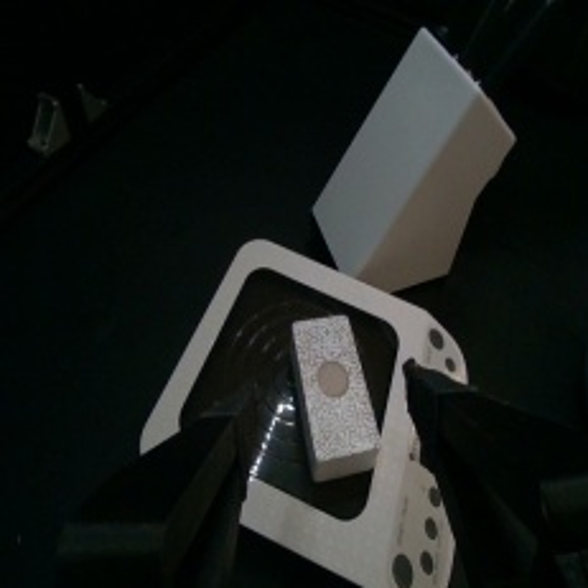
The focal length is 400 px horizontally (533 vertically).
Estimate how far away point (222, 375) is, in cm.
24.3
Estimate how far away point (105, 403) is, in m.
0.257
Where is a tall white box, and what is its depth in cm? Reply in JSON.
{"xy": [416, 154], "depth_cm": 26.4}
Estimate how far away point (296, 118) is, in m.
0.442
